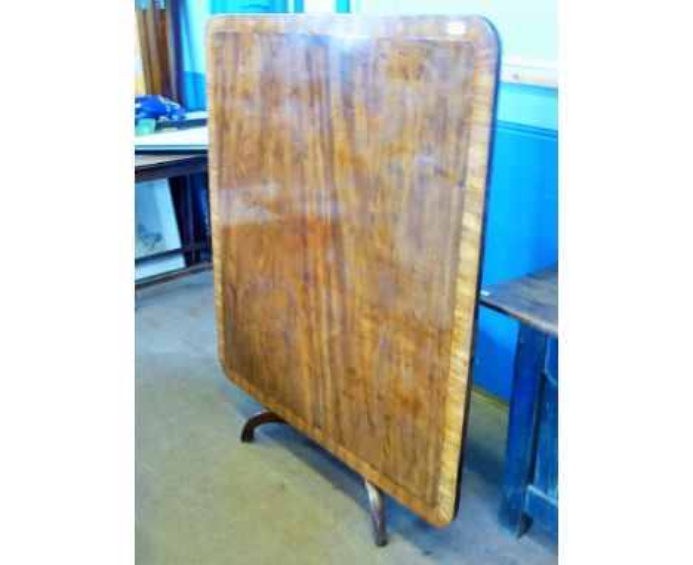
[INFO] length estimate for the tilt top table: 4.4 feet
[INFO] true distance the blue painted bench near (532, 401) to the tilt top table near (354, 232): 2.1 feet
